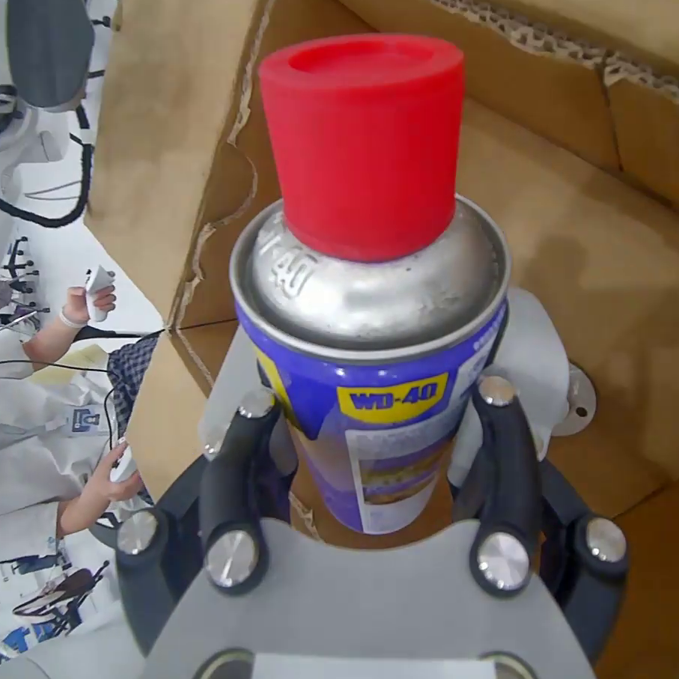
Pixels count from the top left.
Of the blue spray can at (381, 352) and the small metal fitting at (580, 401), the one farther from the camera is the small metal fitting.
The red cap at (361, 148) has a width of 0.033 m.
